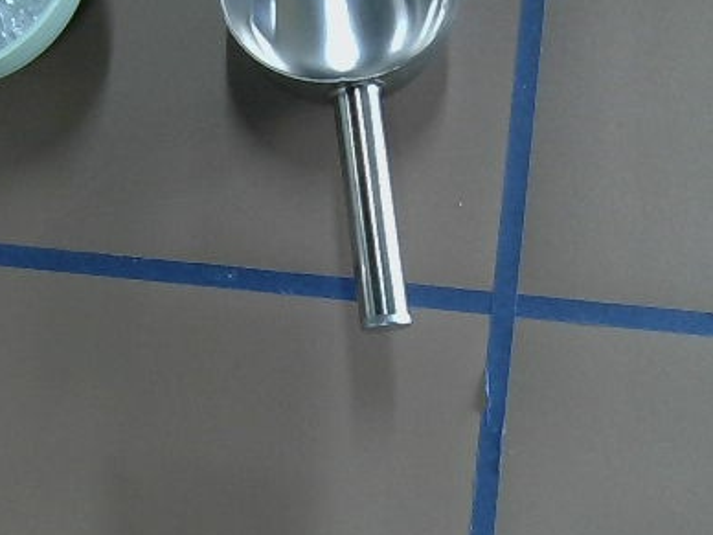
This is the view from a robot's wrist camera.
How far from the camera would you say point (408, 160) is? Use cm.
37.4cm
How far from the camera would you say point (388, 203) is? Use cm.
32.3cm
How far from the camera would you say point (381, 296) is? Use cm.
31.2cm
